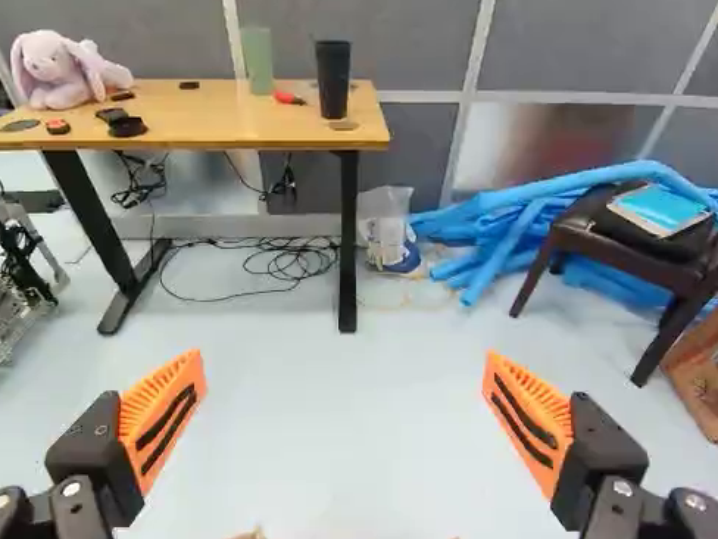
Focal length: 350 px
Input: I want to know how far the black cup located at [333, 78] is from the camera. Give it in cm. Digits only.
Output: 85.7
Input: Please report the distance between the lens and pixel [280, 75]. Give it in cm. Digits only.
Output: 124.4
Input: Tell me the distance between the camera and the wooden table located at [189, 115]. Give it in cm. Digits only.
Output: 92.5
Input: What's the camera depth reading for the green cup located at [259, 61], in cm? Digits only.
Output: 103.3
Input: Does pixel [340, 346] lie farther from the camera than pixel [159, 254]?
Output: No.
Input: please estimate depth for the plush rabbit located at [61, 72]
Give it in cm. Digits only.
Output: 89.9
